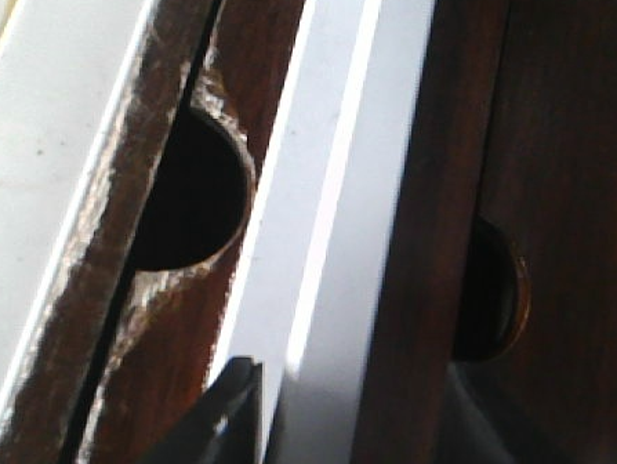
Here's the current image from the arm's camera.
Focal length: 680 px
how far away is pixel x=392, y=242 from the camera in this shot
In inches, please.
6.5

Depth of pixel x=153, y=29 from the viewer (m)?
0.165

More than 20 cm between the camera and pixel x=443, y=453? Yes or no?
No

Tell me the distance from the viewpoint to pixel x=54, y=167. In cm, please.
15.5

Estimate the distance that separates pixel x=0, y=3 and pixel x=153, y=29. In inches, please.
1.3

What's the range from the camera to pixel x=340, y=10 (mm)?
148

